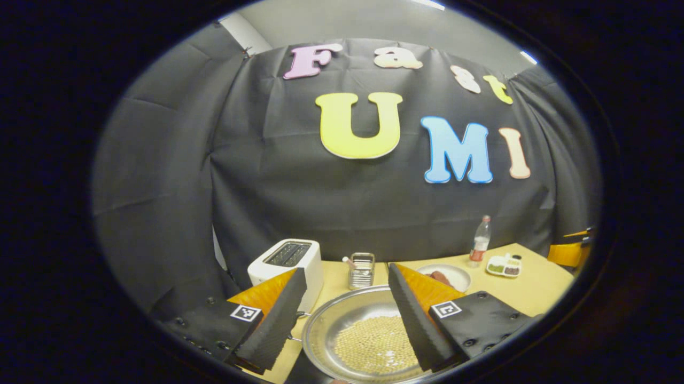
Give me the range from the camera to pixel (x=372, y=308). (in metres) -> 0.286 metres
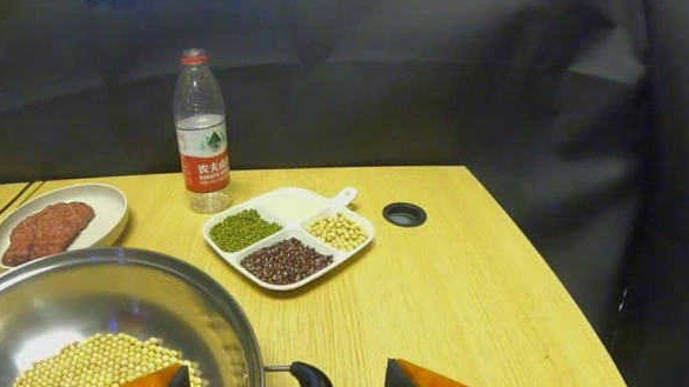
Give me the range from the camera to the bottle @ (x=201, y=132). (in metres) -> 0.409 metres
